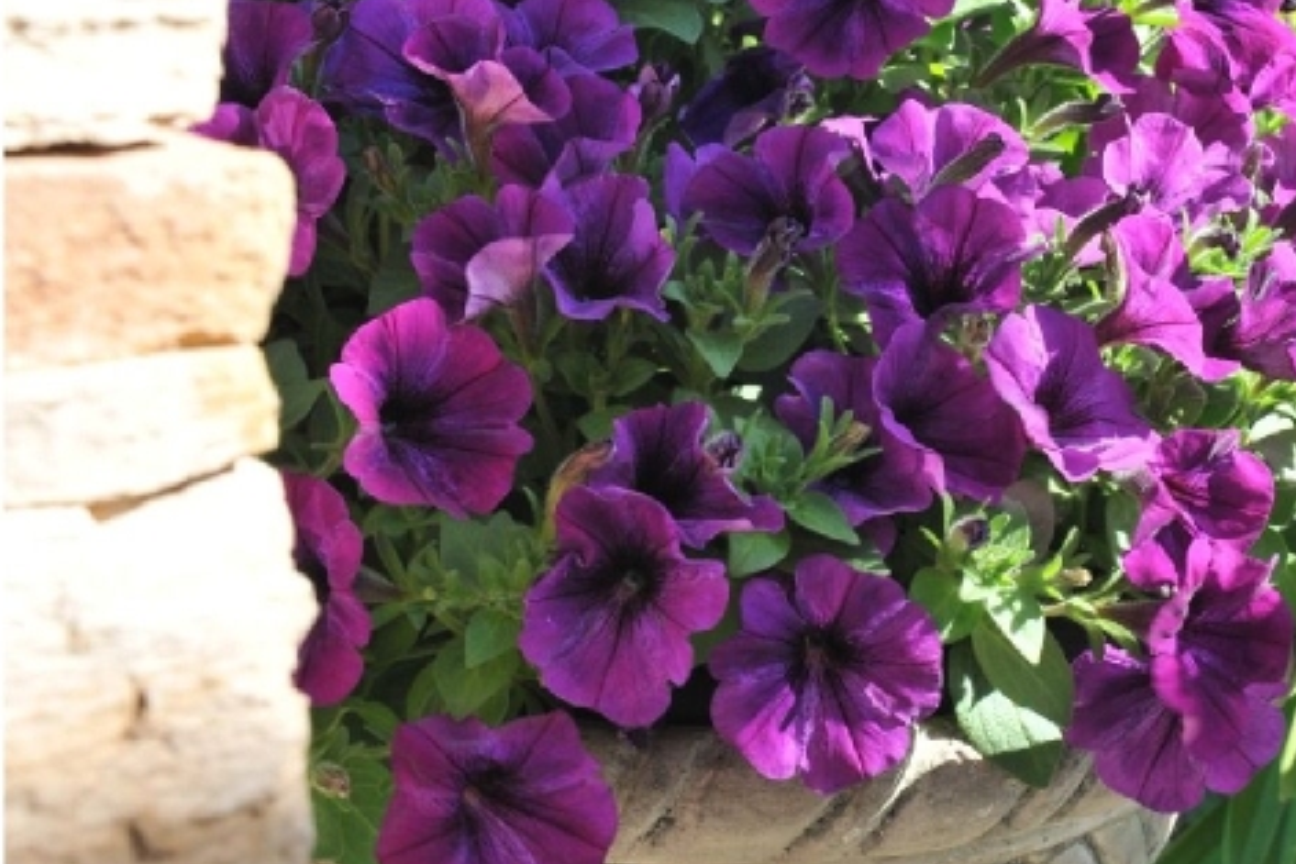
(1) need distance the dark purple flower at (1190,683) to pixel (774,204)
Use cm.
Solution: Approximately 20.5 cm.
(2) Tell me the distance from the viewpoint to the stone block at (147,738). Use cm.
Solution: Approximately 88.3 cm.
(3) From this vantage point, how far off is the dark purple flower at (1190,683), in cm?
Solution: Approximately 108.3 cm.
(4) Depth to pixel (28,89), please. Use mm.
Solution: Approximately 864 mm.
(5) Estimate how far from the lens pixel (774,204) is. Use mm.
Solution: Approximately 1122 mm.
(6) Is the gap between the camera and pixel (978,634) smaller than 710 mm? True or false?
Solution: False.
